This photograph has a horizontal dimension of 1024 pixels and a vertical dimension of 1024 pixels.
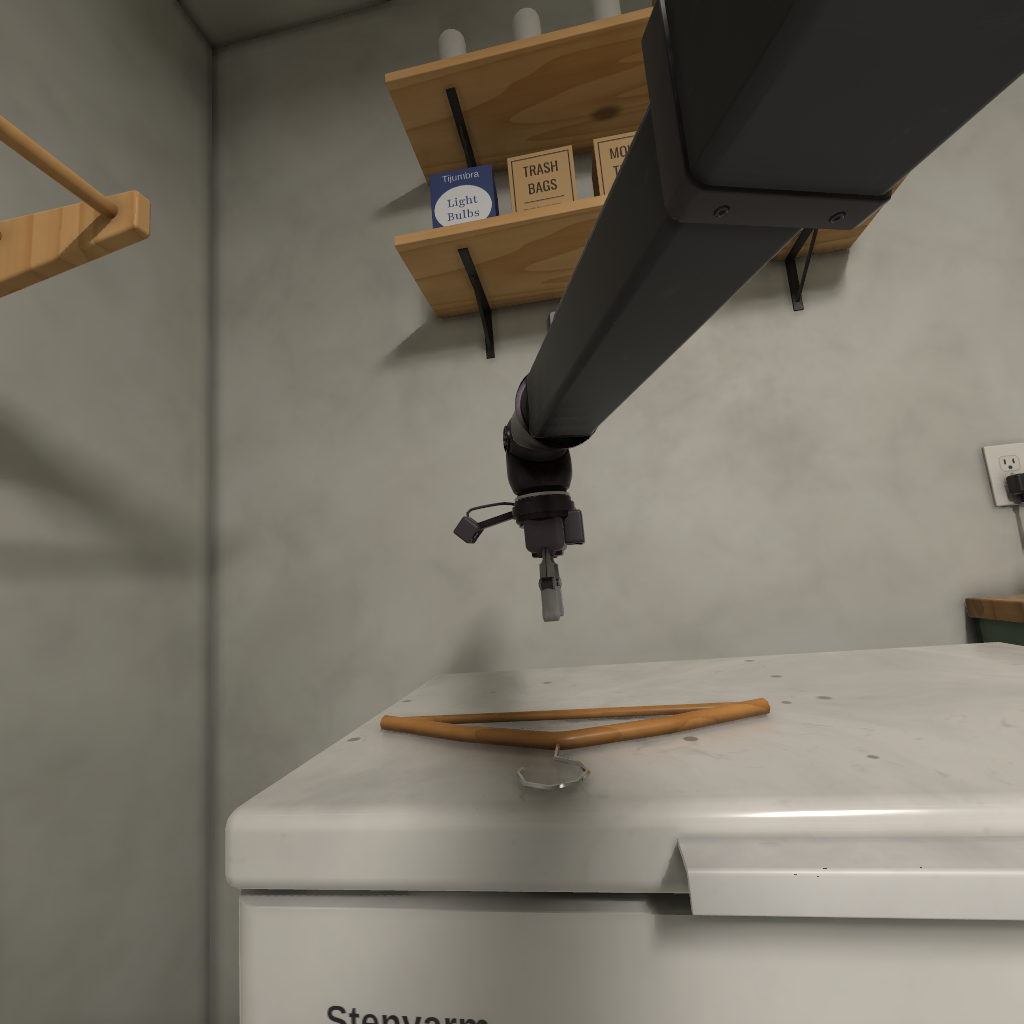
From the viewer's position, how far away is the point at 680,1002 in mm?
302

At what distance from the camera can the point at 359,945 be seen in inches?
13.27

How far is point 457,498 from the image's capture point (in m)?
1.08

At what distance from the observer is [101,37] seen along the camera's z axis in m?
1.02

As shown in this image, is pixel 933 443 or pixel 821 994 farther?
pixel 933 443

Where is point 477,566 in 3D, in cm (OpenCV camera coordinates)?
(-7.5, 11.9, 105.8)

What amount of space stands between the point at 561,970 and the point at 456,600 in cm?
76.4

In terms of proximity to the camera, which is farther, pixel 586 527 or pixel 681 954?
pixel 586 527

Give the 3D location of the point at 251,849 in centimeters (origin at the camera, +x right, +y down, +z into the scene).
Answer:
(-19.0, 24.6, 35.4)

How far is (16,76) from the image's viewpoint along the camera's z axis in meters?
0.84

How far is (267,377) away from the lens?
1202 millimetres

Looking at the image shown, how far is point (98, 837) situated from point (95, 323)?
3.091 ft

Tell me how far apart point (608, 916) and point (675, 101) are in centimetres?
42.7

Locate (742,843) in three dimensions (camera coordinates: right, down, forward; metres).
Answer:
(0.142, 0.204, 0.298)

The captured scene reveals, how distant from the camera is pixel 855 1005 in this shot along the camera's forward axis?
288 millimetres

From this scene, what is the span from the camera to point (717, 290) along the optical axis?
9.15 inches

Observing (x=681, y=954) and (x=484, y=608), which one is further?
(x=484, y=608)

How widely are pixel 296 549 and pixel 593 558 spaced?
2.243 ft

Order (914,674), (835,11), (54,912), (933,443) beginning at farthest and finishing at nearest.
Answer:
(933,443), (54,912), (914,674), (835,11)

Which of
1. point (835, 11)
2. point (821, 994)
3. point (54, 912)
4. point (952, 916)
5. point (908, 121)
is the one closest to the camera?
point (835, 11)

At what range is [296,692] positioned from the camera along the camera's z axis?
1.09 meters

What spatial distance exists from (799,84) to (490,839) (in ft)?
1.31

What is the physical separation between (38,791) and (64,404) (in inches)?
25.34
